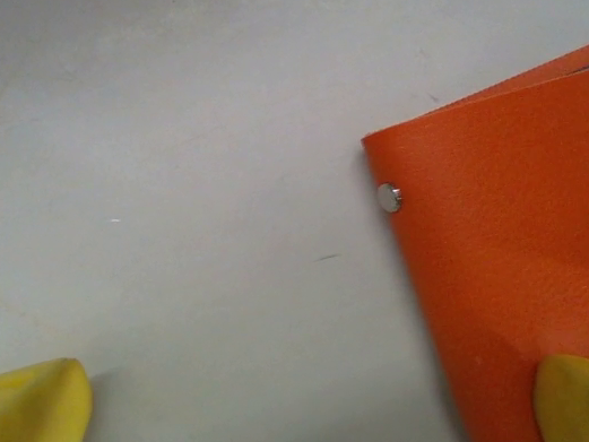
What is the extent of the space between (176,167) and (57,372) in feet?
0.159

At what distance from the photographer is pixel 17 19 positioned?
0.102 meters

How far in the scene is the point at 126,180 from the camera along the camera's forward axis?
0.337ft

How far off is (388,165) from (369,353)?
0.142ft

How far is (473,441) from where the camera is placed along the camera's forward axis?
100 millimetres

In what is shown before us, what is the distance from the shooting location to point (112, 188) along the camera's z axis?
0.337 ft

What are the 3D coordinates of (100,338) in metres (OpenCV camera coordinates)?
(-0.045, 0.027, 0.103)

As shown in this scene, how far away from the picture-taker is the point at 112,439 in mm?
103

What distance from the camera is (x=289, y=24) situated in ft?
0.337

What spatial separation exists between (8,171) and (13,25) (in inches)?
1.33

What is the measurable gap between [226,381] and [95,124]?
6.6 centimetres

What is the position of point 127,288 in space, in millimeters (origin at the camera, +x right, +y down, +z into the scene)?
(-38, 16, 103)

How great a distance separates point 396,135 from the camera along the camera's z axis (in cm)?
9.3

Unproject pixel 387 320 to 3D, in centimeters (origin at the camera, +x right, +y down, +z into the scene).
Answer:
(2.2, 2.3, 10.3)

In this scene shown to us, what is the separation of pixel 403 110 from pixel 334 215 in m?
0.029

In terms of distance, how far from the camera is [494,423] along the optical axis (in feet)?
0.306

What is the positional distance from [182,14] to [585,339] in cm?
11.4

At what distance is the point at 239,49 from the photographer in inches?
4.04
